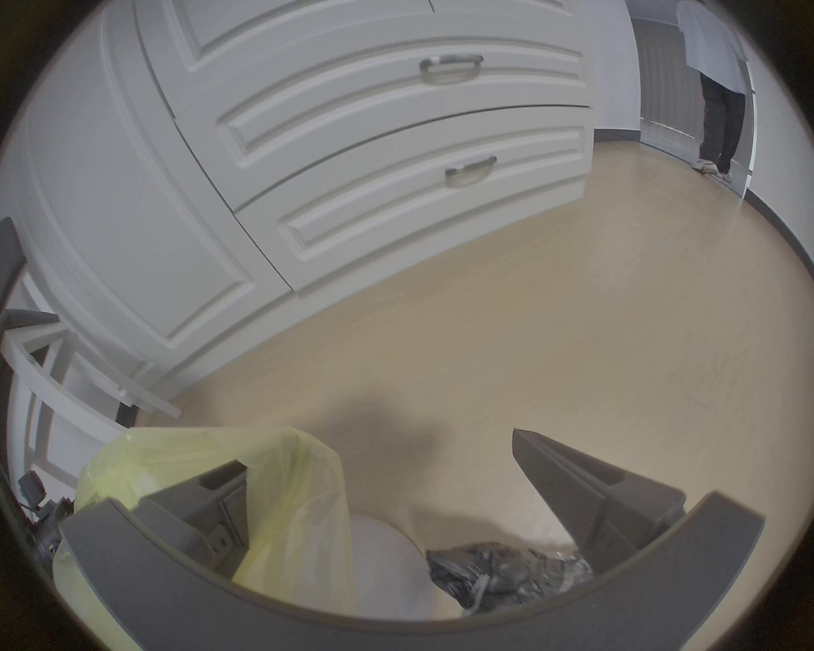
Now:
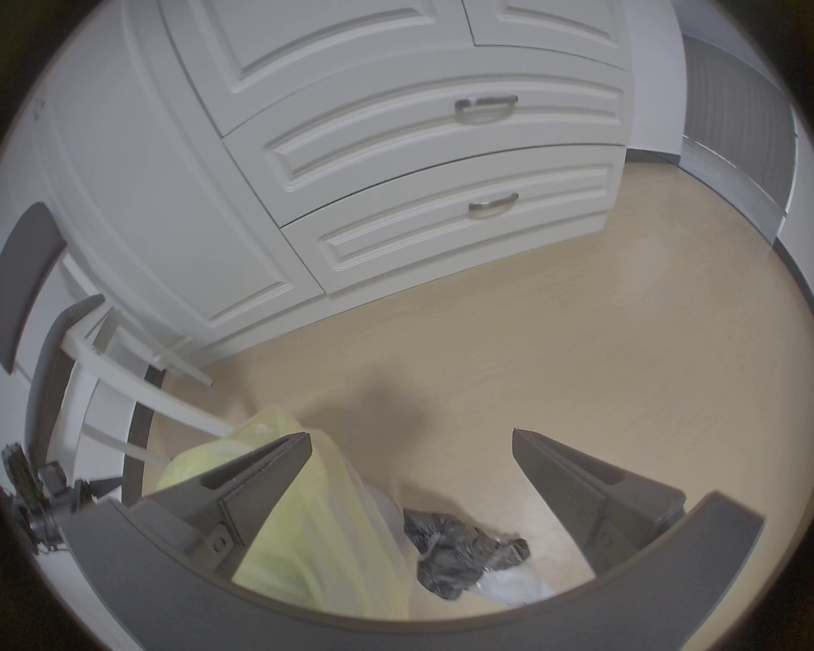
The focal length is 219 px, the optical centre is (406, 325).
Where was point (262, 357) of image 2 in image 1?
[230, 377]
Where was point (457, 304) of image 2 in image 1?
[446, 284]
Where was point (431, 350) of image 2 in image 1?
[425, 338]
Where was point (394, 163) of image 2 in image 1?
[358, 127]
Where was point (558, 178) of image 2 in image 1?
[532, 141]
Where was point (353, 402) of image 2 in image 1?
[336, 413]
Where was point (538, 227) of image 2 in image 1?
[519, 196]
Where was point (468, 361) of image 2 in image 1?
[471, 342]
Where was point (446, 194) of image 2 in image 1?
[419, 160]
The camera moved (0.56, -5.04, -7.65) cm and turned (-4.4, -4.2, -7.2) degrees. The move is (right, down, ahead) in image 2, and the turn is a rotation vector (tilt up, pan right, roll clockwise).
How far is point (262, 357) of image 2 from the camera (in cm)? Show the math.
Same point in image 1: (230, 377)
Lens distortion: too large to triangulate
Depth ≈ 54.9 cm
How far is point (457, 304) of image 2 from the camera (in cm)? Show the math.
Same point in image 1: (446, 284)
Lens distortion: small
Without the rotation = (446, 284) rotated by (4.4, 4.2, 7.2) degrees = (470, 272)
Disparity in y = 272 - 304 = -32 px
Pixels from centre = 272 - 325 = -53 px
Depth = (focal length × move down - pixels from centre × move ahead) / disparity = (219 × (-5.04) - (-53) × (-7.65)) / (-32) = (-1103.76 - 405.45) / (-32) = -1509.21 / (-32) = 47.2 cm
